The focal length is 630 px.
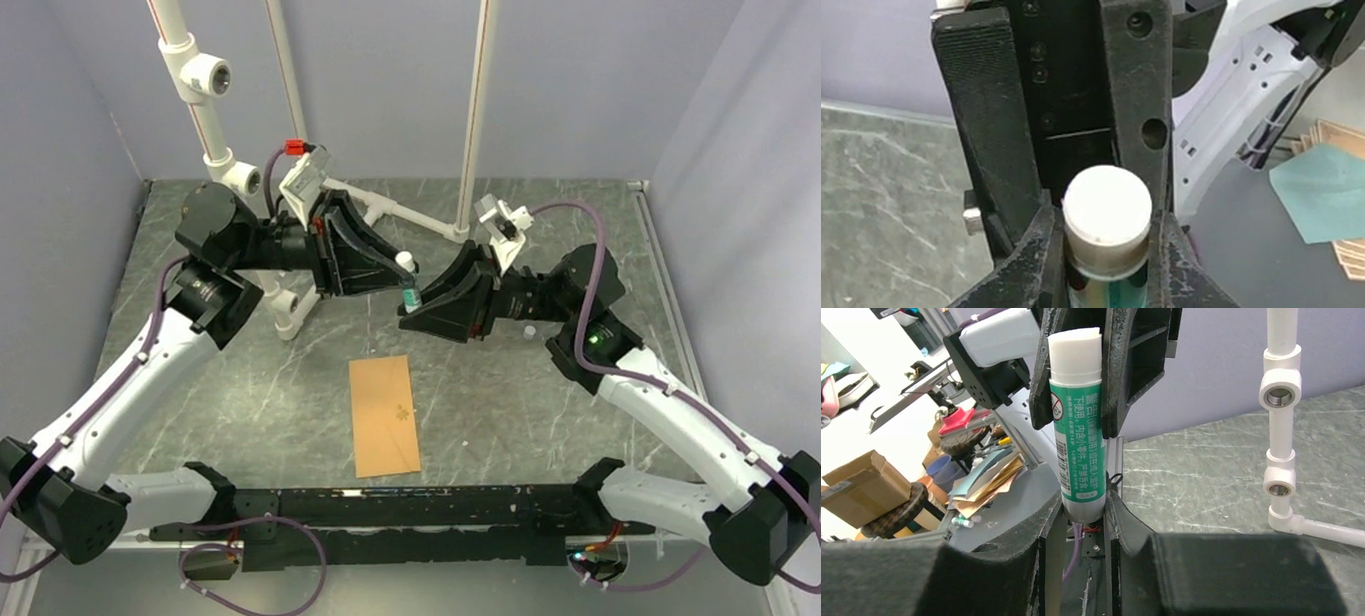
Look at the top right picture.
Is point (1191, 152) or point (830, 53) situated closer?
point (1191, 152)

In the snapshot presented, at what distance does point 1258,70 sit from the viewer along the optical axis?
1.728 feet

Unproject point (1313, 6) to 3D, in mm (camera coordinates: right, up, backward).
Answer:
(165, 110, -453)

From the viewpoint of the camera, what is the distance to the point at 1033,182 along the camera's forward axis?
7.51 inches

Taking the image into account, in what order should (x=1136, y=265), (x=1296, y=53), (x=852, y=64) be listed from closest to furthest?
(x=1136, y=265) < (x=1296, y=53) < (x=852, y=64)

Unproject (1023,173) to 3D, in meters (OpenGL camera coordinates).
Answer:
(-0.020, -0.006, -0.190)

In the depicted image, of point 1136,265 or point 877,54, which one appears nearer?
point 1136,265

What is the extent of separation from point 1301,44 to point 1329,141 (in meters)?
0.546

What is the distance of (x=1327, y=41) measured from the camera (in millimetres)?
499

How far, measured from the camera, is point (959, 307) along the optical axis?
0.090 meters

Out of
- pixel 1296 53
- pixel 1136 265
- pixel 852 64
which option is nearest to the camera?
pixel 1136 265

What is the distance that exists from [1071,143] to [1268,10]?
0.845 feet

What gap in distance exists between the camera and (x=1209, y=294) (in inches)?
3.64

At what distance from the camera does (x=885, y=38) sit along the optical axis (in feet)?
2.545

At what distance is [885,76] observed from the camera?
0.813m

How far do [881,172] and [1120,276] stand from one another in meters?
0.646

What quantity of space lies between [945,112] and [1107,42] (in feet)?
2.305

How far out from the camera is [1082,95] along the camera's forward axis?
0.661 feet

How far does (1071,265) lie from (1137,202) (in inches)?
0.84

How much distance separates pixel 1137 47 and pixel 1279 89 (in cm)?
37.0

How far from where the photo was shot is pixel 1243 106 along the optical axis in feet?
1.746

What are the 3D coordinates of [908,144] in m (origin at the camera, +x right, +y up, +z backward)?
(-0.218, 0.011, -0.766)

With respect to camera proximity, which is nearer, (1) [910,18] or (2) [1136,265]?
(2) [1136,265]
